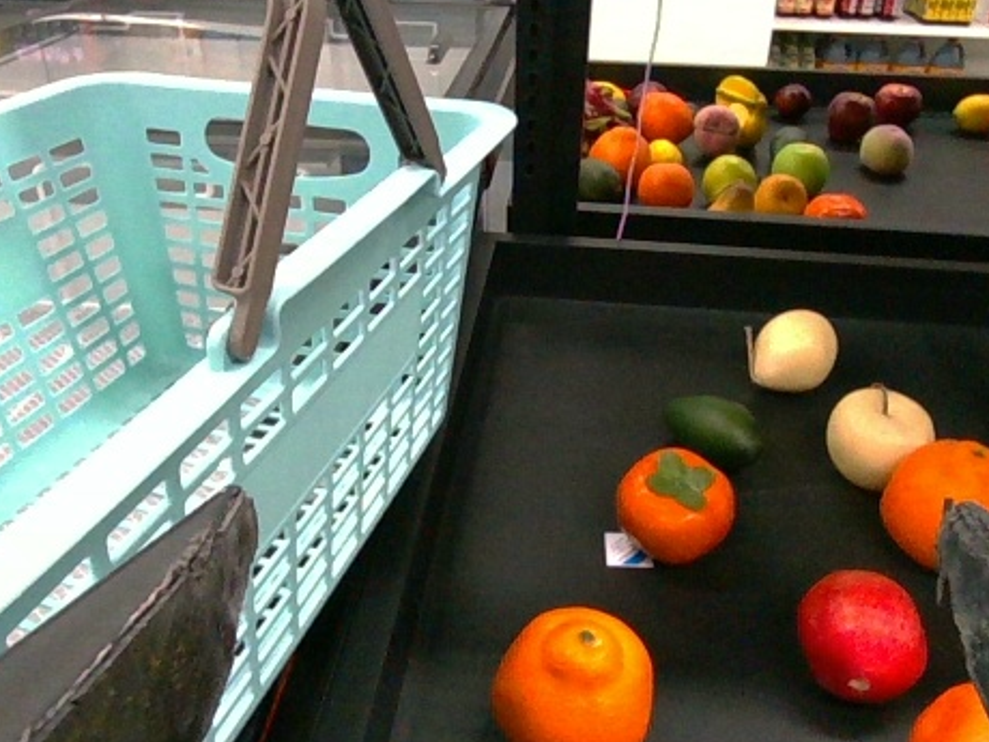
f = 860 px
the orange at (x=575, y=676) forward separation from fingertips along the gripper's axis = 22.9 cm.
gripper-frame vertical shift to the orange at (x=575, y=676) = Down 31.4 cm.
